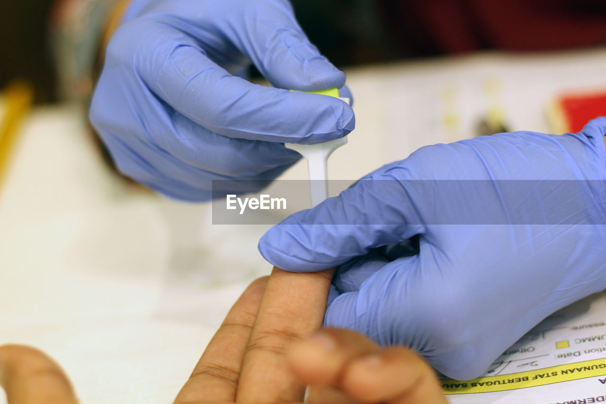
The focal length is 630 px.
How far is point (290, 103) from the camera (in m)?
0.169
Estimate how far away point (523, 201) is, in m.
0.158
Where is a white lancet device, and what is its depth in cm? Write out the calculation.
Pixel: (319, 157)
Edges: (312, 205), (329, 90)
Apparent size = √((329 − 312)² + (205 − 90)²) = 116 px
True size ≈ 3.3 cm
Distance = focal length × true size ÷ apparent size = 630 × 3.3 ÷ 116 = 17.9 cm
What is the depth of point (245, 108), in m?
0.172
